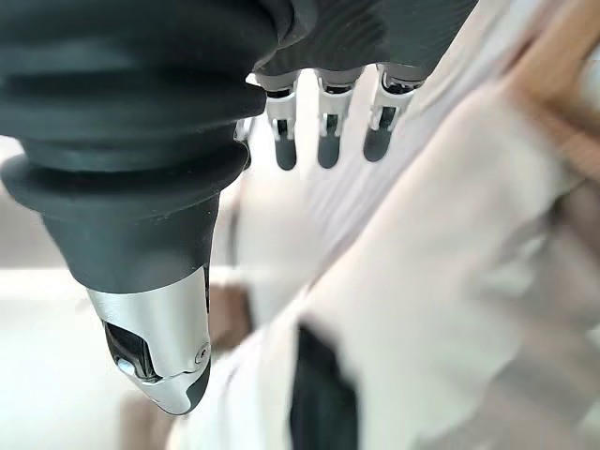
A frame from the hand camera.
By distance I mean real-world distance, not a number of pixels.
**Report the point-to-point distance between the spot at (147, 269) and the spot at (521, 182). No need to be exact.**
44 cm

**What is the distance between the camera and the spot at (446, 371)? No need to be exact.**
29 cm

**How much distance separates the camera from the spot at (147, 269)? No need to be exact.**
6 cm

**Which is nearer in depth, the spot at (562, 220) or the spot at (577, 355)?**
the spot at (577, 355)

**what is distance of the spot at (100, 212) to the camera
No need to be exact.**
5 cm

**Which has the larger distance to the camera, the spot at (101, 78) or the spot at (521, 182)?**
the spot at (521, 182)

**Now find how far the spot at (101, 78) is from the spot at (446, 371). No need to be exact.**
35 cm

**I want to know how far the spot at (577, 355) is from the spot at (100, 212). No need to be exact.**
41 cm

